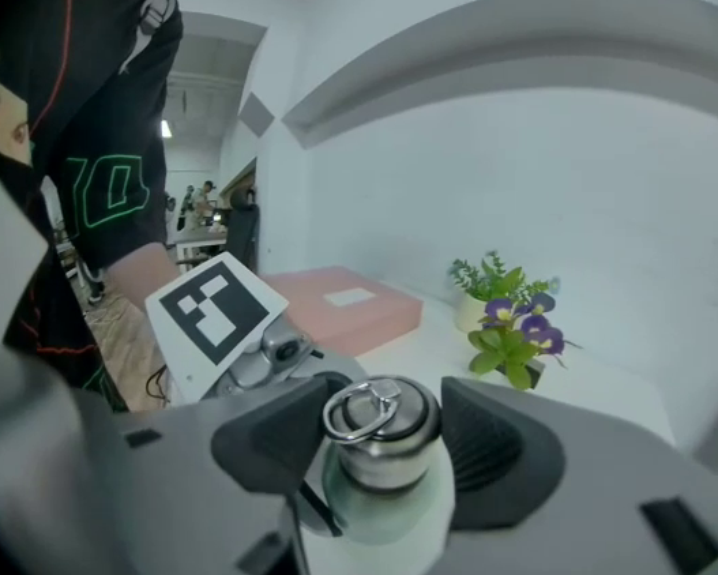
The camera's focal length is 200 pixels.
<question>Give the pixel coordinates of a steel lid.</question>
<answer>384,433</answer>
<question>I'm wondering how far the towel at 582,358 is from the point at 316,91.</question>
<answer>No towel visible</answer>
